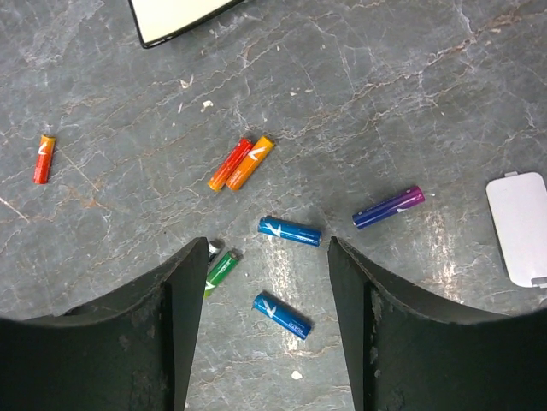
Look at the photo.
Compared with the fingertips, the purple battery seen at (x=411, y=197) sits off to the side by 8.4 cm right.
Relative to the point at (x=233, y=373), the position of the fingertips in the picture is higher.
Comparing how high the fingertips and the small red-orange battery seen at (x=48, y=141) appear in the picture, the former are lower.
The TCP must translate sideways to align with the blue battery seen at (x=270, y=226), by 0.2 cm right.
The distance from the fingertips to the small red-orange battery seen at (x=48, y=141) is 24.4 cm.
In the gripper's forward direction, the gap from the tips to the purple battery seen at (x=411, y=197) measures 4.5 cm.
